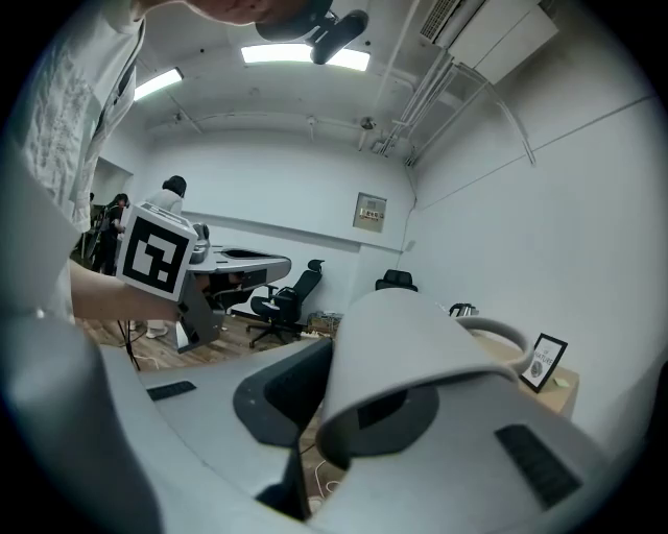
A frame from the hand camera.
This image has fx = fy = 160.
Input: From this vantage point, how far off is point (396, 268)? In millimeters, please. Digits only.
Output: 2339
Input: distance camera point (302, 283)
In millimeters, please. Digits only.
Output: 2078
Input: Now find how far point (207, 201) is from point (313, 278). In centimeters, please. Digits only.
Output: 221.7
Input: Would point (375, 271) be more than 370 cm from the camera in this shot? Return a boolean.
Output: False
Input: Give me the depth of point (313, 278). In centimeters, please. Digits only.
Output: 199.2
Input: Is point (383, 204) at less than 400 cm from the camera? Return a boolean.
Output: True
